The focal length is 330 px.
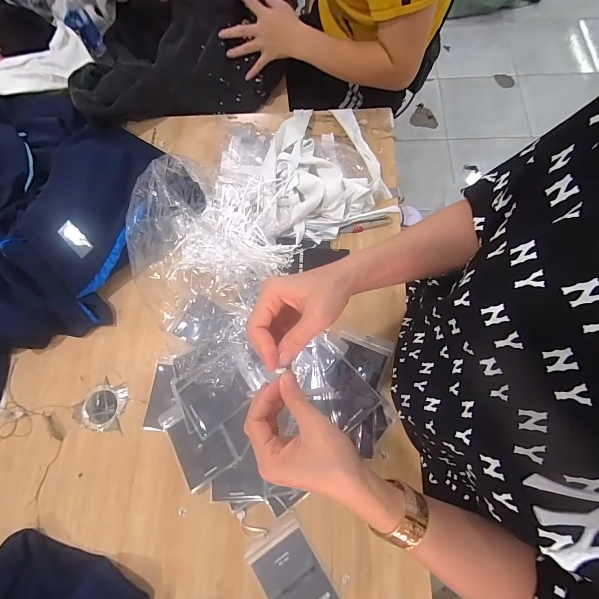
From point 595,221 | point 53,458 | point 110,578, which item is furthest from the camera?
point 53,458

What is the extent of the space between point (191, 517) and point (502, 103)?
198.9 cm

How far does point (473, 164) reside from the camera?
1497 mm

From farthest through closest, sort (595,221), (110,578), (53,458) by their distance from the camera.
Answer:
(53,458), (110,578), (595,221)

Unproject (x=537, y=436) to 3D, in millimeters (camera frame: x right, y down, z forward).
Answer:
(161, 93, 224)

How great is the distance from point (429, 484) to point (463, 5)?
87.53 inches

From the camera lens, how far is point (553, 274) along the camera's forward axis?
21.9 centimetres

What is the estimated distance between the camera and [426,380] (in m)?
0.370

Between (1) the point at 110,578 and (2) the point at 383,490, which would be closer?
(2) the point at 383,490

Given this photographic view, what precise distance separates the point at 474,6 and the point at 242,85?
1768 millimetres

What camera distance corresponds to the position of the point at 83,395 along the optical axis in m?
0.541

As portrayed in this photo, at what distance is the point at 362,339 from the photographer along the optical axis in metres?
0.535

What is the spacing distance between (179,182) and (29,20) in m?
0.558

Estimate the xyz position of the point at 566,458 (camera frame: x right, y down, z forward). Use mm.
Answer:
(164, 98, 203)

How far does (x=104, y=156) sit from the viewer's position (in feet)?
1.910

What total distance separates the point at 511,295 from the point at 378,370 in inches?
11.73

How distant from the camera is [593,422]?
19.9 centimetres

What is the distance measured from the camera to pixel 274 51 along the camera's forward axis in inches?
25.61

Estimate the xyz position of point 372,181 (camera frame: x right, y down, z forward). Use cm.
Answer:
(12.9, -20.9, 58.6)

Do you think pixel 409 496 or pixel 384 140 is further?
pixel 384 140

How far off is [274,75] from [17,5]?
55.1cm

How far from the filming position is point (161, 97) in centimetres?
66.1

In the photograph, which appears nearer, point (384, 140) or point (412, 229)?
point (412, 229)
